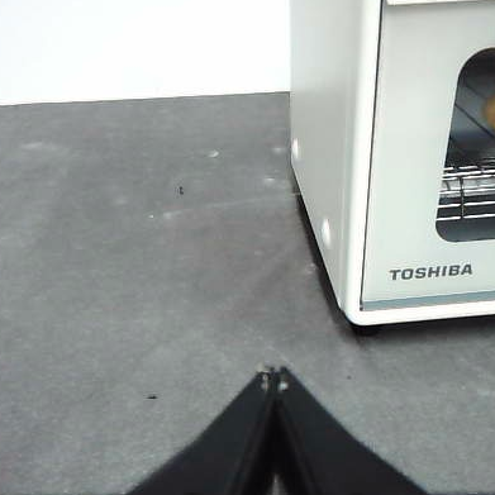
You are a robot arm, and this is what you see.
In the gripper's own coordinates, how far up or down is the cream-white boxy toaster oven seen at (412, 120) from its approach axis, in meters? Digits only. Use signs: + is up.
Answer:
0.05
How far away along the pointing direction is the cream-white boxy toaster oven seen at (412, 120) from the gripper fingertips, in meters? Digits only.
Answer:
0.13
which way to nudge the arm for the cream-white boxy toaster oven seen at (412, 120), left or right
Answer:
right
